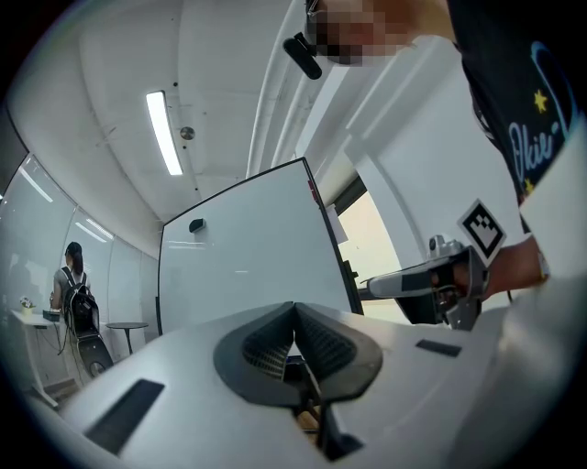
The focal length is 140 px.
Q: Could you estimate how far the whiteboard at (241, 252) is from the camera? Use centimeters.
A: 62.4 cm.
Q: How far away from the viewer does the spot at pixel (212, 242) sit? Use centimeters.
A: 69.3 cm.
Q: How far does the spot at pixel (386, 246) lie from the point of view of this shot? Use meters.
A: 0.878 m.
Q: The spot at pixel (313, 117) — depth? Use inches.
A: 31.9 in.
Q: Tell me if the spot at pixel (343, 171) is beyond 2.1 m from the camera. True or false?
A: False.
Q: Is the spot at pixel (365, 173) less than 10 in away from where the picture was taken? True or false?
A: False.
